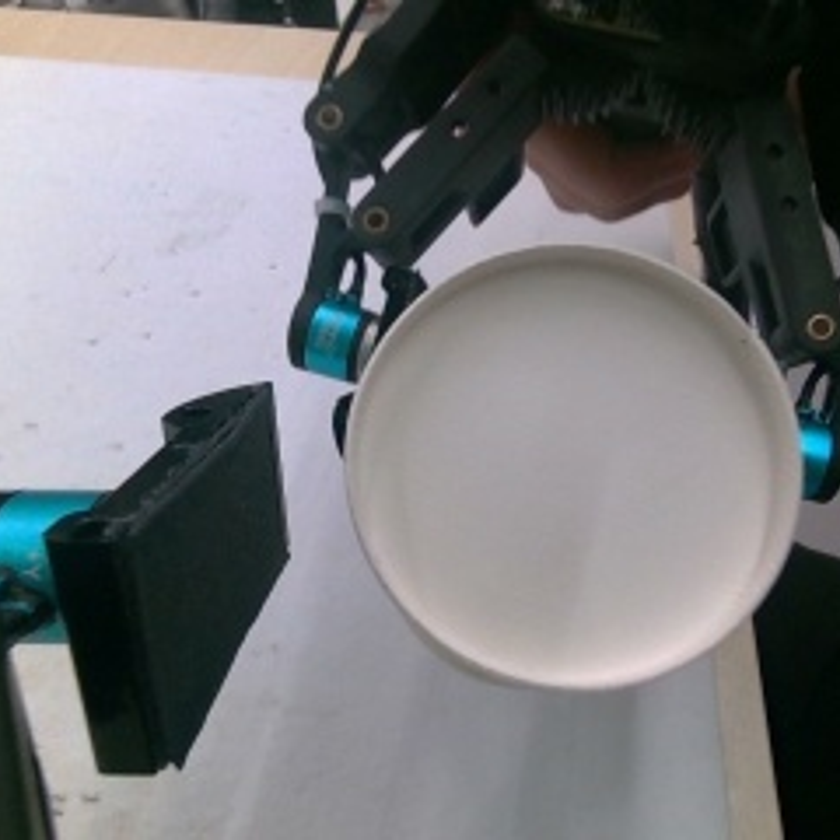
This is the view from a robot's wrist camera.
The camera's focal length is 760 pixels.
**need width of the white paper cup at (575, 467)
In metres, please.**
Approximately 0.051 metres.

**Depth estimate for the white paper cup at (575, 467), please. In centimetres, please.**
8.9 centimetres, roughly.

